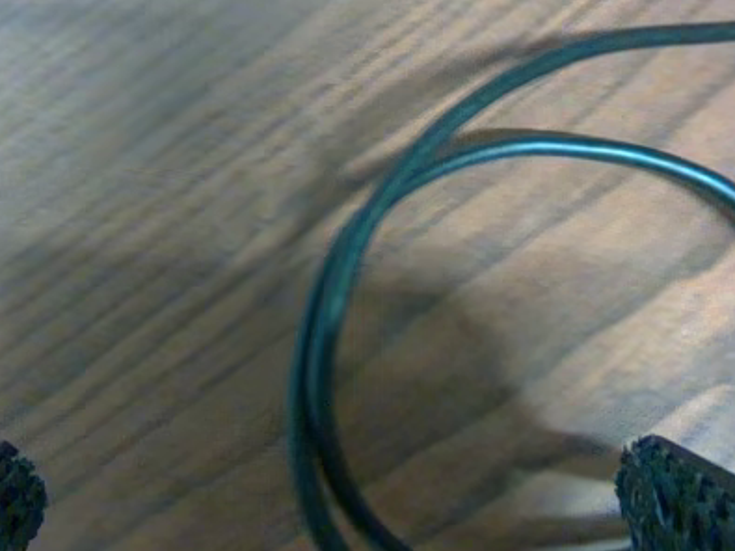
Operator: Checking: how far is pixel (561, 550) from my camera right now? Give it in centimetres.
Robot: 12.2
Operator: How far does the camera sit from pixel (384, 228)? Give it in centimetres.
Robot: 13.9
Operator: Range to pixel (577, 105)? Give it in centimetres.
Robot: 14.6
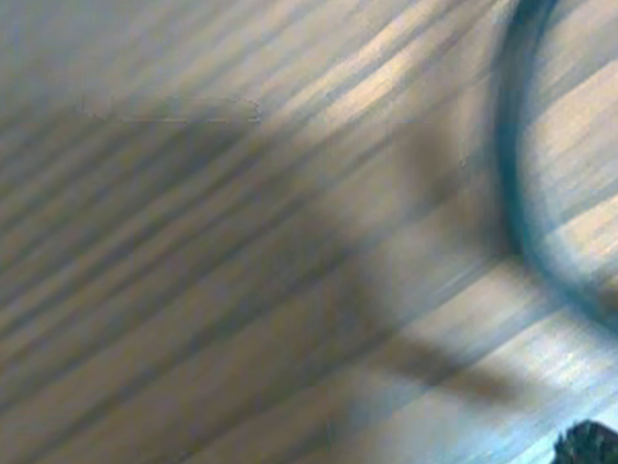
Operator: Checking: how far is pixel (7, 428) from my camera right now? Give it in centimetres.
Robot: 13.6
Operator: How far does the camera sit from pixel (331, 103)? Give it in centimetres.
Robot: 14.9
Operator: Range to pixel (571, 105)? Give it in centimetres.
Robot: 15.2
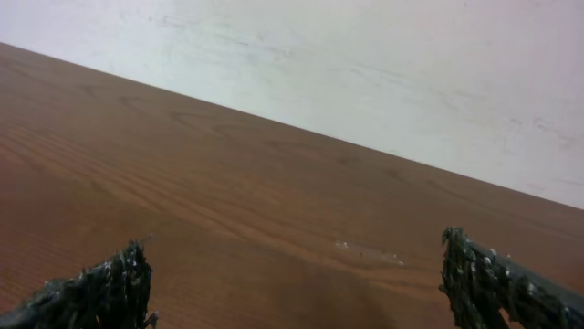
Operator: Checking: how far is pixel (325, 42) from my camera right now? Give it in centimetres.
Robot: 54.4
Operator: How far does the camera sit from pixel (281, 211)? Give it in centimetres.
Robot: 38.6
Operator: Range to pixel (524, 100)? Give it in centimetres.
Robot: 51.2
